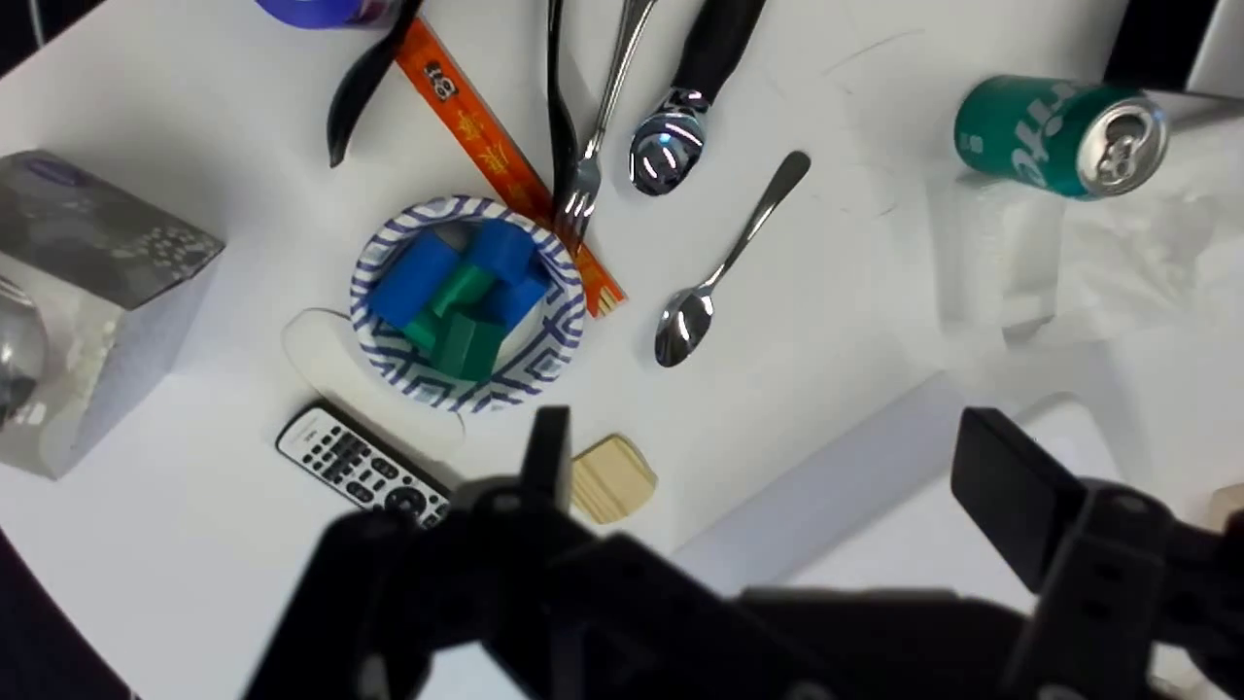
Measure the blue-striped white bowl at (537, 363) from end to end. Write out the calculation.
Actual size ≈ 14.9 cm
Edge pixels: (363, 248), (566, 363)
Size in the image = √((566 − 363)² + (363 − 248)²) = 233 px
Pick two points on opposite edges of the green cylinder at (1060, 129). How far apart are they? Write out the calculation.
Actual size ≈ 6.6 cm
Edge pixels: (1052, 191), (1067, 81)
Size in the image = √((1067 − 1052)² + (191 − 81)²) = 111 px
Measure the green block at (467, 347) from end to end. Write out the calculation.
Actual size ≈ 4.0 cm
Edge pixels: (457, 377), (478, 319)
Size in the image = √((478 − 457)² + (377 − 319)²) = 62 px
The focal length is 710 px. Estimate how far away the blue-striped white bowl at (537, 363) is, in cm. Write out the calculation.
Distance = focal length × actual size ÷ size in the image = 710 × 14.9 ÷ 233 = 45.4 cm
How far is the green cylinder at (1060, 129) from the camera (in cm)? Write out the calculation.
Distance = focal length × actual size ÷ size in the image = 710 × 6.6 ÷ 111 = 42.2 cm
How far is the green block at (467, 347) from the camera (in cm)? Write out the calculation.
Distance = focal length × actual size ÷ size in the image = 710 × 4.0 ÷ 62 = 45.8 cm
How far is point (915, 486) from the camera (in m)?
0.494
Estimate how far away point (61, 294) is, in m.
0.304
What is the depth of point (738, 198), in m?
0.500
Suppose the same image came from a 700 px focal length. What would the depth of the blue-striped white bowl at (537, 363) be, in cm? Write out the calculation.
Distance = focal length × actual size ÷ size in the image = 700 × 14.9 ÷ 233 = 44.8 cm
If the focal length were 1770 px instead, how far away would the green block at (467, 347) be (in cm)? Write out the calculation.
Distance = focal length × actual size ÷ size in the image = 1770 × 4.0 ÷ 62 = 114.2 cm
